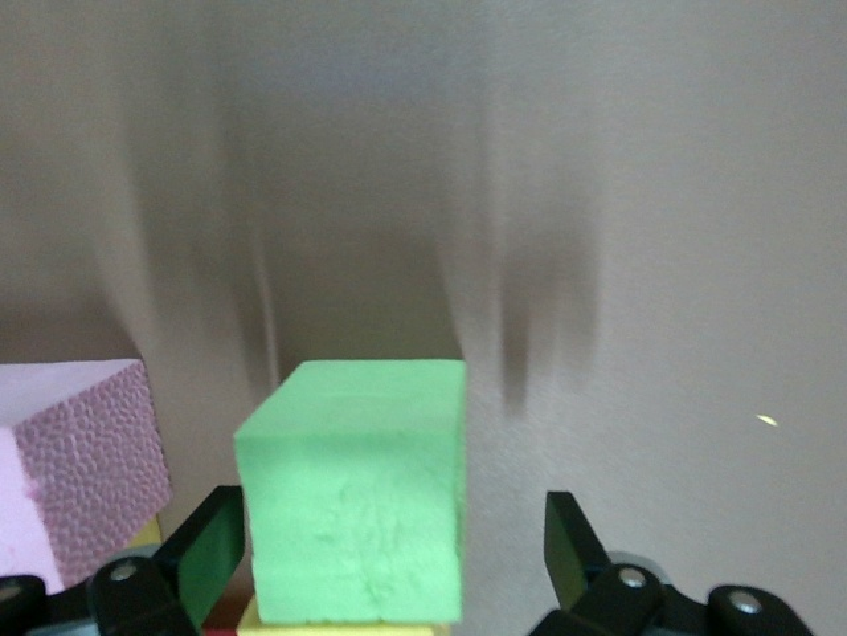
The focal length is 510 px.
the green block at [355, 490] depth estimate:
12.6cm.
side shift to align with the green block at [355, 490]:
Left: 0.7cm.
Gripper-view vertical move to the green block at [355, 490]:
Up.
